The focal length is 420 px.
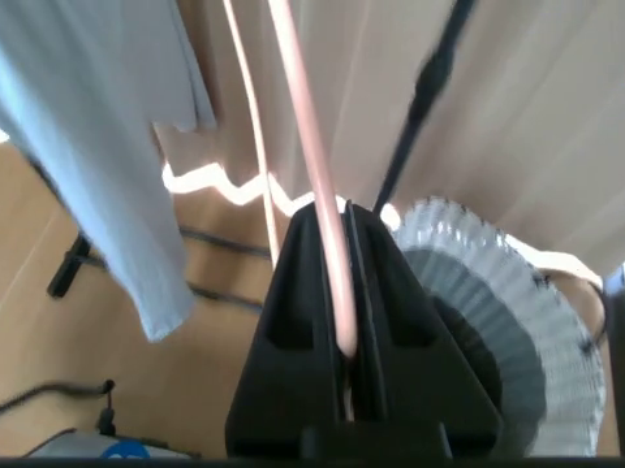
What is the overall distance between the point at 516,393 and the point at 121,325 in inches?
35.49

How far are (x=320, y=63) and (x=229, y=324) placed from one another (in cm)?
65.2

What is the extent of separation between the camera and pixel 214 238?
1145mm

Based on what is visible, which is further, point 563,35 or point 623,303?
point 623,303

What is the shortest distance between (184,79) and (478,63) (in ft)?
1.797

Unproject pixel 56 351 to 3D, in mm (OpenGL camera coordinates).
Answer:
(-622, -287, -1017)

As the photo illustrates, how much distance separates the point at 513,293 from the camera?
0.806 m

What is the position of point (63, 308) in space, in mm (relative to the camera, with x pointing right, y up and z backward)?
(-628, -189, -1057)

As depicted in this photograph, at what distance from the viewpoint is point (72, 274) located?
109.0 centimetres

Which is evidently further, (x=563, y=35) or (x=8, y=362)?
(x=8, y=362)

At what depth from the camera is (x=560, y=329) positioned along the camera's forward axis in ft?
2.331

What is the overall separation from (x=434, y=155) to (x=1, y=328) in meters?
1.142

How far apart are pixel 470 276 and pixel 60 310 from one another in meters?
0.981

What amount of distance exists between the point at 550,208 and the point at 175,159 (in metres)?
1.007

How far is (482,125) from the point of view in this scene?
944 millimetres

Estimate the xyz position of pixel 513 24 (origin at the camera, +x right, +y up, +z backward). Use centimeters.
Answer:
(33.7, 35.2, -71.7)

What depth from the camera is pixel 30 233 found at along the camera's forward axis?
1125 millimetres

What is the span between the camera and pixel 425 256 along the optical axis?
931 mm

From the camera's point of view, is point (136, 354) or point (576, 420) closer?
point (576, 420)

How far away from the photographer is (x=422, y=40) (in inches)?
29.98

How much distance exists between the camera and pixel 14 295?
1.058 metres
